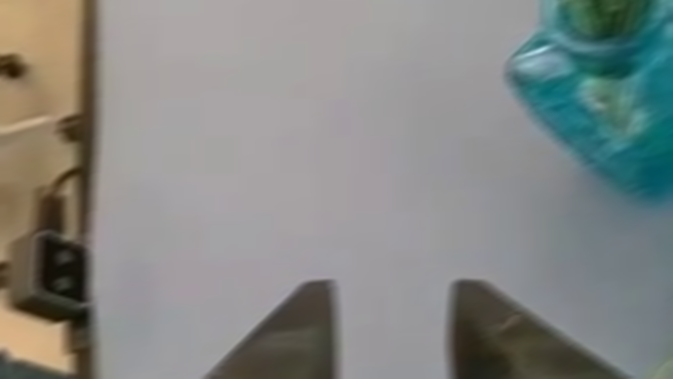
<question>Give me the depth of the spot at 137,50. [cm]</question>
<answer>57.2 cm</answer>
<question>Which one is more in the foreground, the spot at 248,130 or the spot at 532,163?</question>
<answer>The spot at 532,163</answer>
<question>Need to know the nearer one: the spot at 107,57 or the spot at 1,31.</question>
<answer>The spot at 107,57</answer>
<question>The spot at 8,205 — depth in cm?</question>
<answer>191.7 cm</answer>
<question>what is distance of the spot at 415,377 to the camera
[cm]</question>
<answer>37.7 cm</answer>
